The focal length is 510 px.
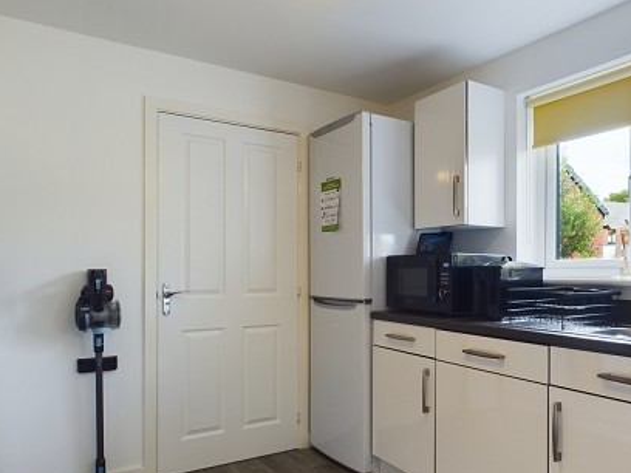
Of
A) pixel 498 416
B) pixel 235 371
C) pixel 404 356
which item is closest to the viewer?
pixel 498 416

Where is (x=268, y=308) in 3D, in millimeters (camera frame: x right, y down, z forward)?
(-278, 468, 3204)

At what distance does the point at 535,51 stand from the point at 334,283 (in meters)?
1.68

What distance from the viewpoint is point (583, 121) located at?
2.52 meters

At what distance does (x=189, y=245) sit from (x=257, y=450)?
1.32 metres

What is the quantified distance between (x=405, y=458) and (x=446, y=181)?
1.48 metres

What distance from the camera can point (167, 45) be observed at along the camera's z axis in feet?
9.65

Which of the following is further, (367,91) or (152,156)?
(367,91)

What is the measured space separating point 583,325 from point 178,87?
2481 millimetres

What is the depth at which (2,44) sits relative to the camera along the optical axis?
2671 mm

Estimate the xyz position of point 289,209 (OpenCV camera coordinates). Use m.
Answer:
(-0.14, -0.16, 3.33)

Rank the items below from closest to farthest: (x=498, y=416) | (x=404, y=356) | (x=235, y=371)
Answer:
(x=498, y=416) < (x=404, y=356) < (x=235, y=371)

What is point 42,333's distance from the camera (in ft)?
8.59

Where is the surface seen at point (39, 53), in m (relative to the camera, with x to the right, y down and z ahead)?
(-1.33, -0.88, 2.74)

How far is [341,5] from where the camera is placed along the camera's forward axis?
8.01ft

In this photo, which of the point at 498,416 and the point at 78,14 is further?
the point at 78,14

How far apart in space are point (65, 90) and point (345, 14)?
57.4 inches

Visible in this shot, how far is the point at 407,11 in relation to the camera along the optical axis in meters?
2.48

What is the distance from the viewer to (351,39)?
9.08 feet

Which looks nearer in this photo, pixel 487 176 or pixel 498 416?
pixel 498 416

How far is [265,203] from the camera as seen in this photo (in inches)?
128

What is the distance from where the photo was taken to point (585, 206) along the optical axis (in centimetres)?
253

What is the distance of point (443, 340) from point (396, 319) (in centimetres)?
37
